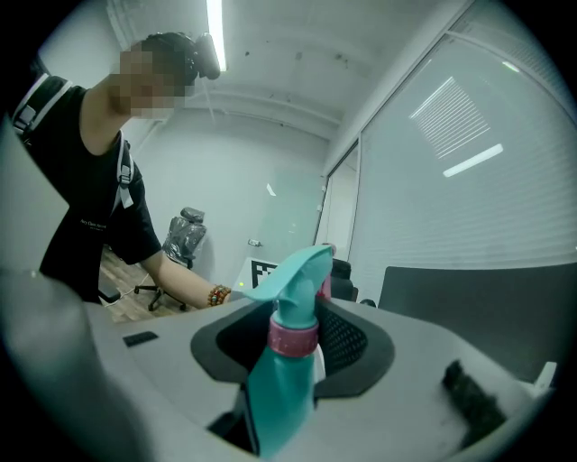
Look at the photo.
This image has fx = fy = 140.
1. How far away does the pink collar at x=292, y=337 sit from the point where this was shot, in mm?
78
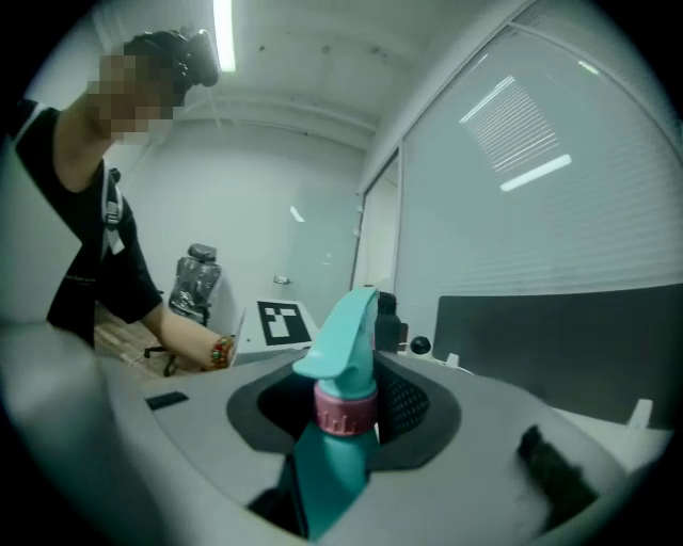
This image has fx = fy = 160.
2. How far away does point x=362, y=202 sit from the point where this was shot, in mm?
2129
